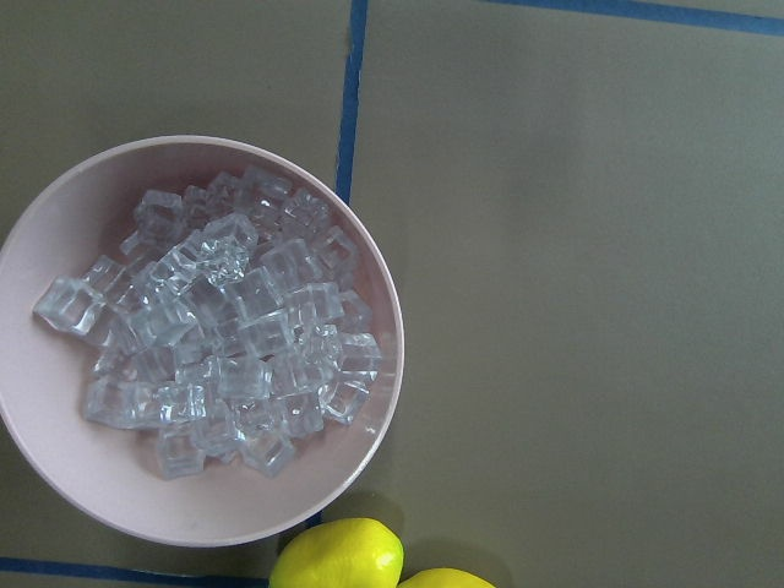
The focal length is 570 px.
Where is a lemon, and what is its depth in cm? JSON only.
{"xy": [347, 551], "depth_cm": 34.4}
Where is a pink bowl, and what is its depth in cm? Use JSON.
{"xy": [99, 466], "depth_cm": 30.7}
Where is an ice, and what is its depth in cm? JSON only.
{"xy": [180, 458], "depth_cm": 32.7}
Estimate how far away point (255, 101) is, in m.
0.352
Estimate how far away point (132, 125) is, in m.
0.353
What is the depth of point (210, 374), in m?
0.314
